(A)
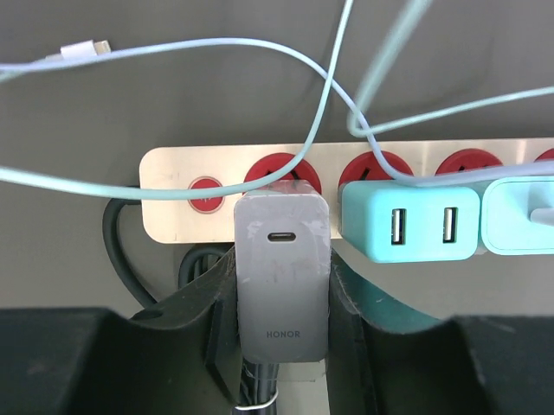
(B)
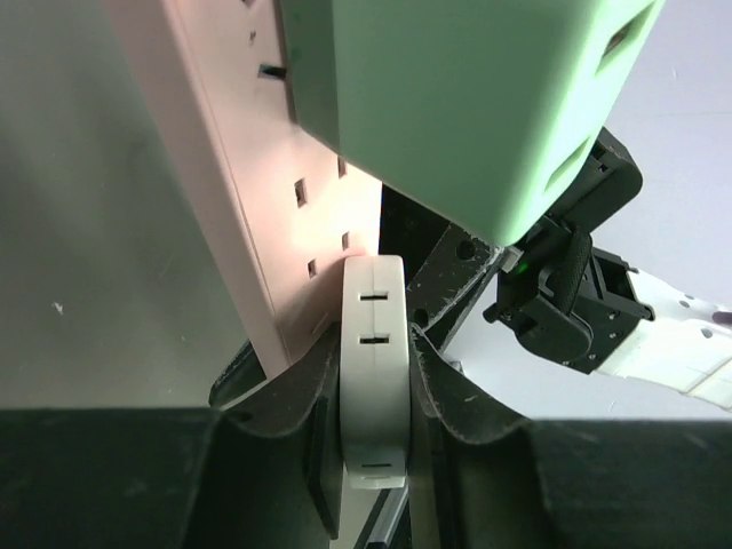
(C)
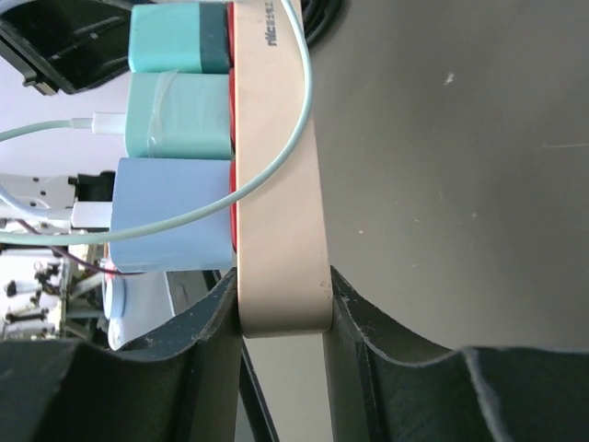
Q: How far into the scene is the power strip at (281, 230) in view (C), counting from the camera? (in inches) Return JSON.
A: {"result_in": 4.6}
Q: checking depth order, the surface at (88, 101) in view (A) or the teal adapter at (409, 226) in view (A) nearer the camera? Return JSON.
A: {"result": "teal adapter at (409, 226) in view (A)"}
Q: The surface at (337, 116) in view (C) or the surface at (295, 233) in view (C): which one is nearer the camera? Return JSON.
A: {"result": "surface at (295, 233) in view (C)"}
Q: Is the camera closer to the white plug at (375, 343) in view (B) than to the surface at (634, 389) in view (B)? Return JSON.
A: {"result": true}
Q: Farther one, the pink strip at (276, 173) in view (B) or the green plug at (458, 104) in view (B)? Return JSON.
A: {"result": "pink strip"}
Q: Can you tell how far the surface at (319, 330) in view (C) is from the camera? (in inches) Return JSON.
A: {"result_in": 4.5}
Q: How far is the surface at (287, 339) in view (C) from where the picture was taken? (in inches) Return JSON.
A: {"result_in": 12.4}
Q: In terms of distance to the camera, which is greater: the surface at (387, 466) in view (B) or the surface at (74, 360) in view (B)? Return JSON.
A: {"result": "surface at (74, 360) in view (B)"}
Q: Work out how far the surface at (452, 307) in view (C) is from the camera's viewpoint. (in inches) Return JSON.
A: {"result_in": 7.5}
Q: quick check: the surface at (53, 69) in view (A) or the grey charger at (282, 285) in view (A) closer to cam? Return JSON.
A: {"result": "grey charger at (282, 285) in view (A)"}
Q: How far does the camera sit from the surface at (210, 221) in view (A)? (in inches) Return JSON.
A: {"result_in": 6.3}
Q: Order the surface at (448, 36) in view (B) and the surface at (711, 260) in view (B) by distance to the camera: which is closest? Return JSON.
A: {"result": "surface at (448, 36) in view (B)"}
